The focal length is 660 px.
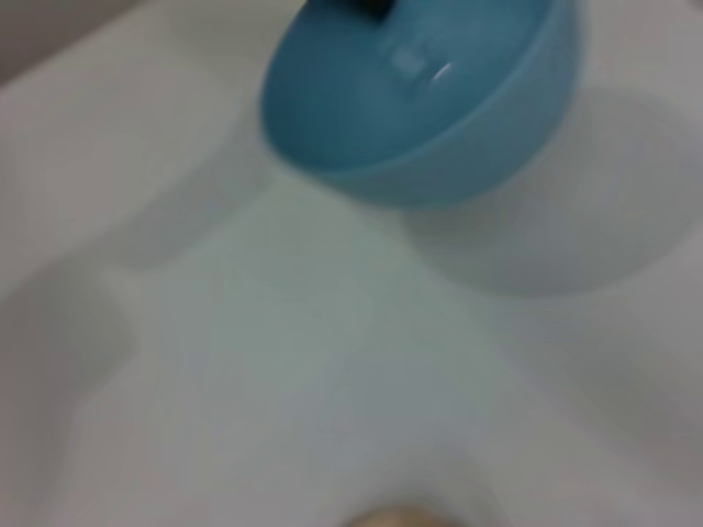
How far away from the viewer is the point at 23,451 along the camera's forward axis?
0.368 m

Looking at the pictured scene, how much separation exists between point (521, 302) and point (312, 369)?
0.358 ft

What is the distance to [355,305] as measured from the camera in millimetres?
353

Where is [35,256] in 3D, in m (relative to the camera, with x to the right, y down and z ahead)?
(-0.223, -0.006, 0.463)

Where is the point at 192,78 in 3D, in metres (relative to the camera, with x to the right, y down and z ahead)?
(-0.133, -0.150, 0.537)

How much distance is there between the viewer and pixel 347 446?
305 mm

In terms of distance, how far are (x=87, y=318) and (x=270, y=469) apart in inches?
6.78

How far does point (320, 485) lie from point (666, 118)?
0.859 feet

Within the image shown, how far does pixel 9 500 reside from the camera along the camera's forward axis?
0.352 metres

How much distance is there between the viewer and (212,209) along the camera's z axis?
0.434m

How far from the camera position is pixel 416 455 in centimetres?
29.2

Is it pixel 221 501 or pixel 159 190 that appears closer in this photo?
pixel 221 501

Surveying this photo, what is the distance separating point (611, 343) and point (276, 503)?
166mm

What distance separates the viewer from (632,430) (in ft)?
0.896

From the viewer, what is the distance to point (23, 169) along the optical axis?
21.01 inches

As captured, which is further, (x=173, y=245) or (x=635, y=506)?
(x=173, y=245)
